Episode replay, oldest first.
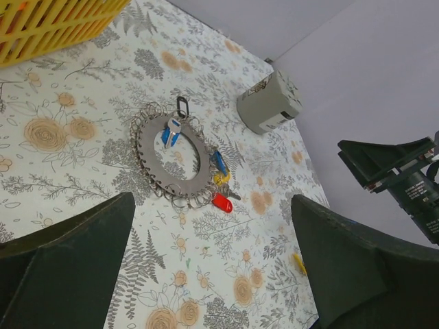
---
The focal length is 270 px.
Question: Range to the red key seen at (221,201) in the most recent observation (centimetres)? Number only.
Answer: 43.2

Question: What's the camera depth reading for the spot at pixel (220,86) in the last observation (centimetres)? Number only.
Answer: 59.8

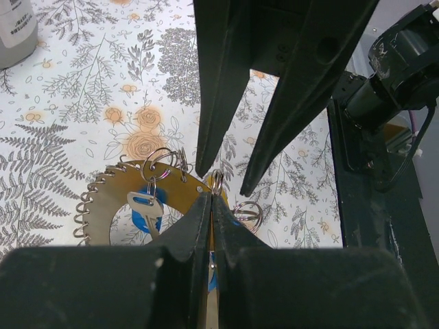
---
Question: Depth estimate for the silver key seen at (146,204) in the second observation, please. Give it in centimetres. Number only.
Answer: 17.8

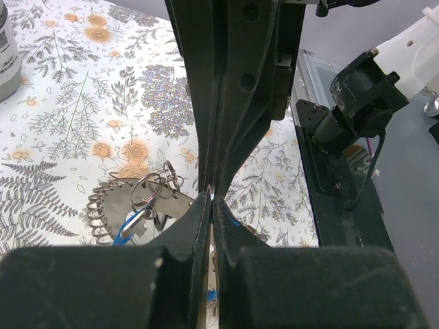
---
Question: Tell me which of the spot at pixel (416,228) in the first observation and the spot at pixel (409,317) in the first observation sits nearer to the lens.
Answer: spot at pixel (409,317) in the first observation

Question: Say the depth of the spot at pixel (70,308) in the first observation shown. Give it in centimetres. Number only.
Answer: 8.6

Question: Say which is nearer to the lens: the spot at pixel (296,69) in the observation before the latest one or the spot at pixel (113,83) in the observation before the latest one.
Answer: spot at pixel (296,69) in the observation before the latest one

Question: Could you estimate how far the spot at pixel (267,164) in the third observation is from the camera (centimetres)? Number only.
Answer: 39.0

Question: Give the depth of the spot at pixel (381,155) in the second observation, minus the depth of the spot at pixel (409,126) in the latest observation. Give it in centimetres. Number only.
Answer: -21.7

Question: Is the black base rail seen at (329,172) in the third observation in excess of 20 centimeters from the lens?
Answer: yes

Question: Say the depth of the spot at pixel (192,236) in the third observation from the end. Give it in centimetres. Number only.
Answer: 36.8

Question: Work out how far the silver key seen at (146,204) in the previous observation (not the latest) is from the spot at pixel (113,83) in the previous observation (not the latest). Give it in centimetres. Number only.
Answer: 21.2

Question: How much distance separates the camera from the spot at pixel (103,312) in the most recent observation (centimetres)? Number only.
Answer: 2.9

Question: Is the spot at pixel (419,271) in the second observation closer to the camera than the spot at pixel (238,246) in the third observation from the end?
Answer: yes

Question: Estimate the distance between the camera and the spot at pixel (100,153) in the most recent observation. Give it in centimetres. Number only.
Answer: 31.4

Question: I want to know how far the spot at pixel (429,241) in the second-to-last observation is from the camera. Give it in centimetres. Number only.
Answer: 32.6

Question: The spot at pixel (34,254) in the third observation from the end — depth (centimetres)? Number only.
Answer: 6.9

